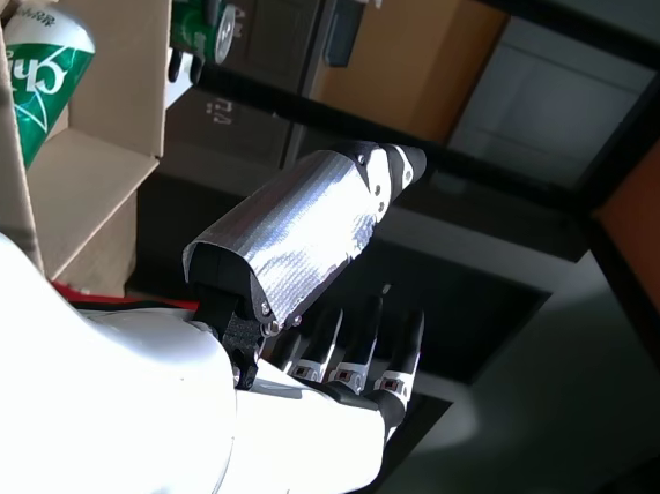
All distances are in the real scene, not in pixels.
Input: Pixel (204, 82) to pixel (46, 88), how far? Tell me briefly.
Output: It's about 0.55 m.
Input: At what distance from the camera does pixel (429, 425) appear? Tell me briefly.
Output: Somewhere near 3.61 m.
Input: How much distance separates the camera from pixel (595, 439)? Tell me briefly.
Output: Roughly 3.30 m.
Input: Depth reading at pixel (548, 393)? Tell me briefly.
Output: The camera is 3.10 m from pixel (548, 393).
